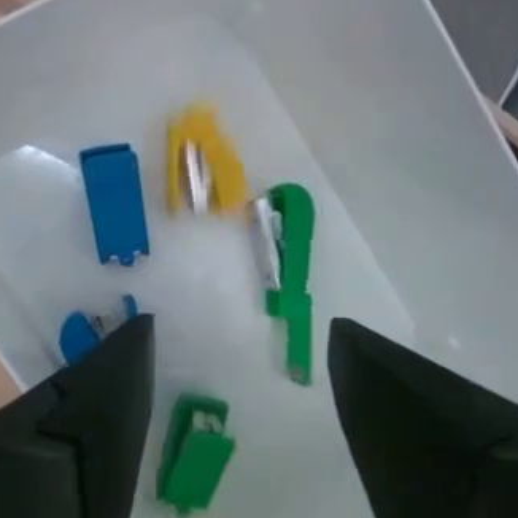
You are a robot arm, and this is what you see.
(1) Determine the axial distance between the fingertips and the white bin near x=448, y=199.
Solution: 5.5 centimetres
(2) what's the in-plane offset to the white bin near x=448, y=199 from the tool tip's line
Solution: 6.6 centimetres to the right and 1.5 centimetres up
